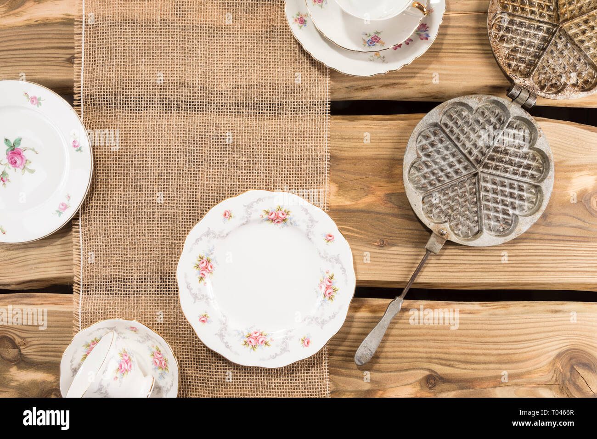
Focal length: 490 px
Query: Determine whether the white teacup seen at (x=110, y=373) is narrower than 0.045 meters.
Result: no
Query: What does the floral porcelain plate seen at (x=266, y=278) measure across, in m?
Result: 0.210 meters
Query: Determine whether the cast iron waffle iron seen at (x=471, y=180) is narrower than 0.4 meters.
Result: yes
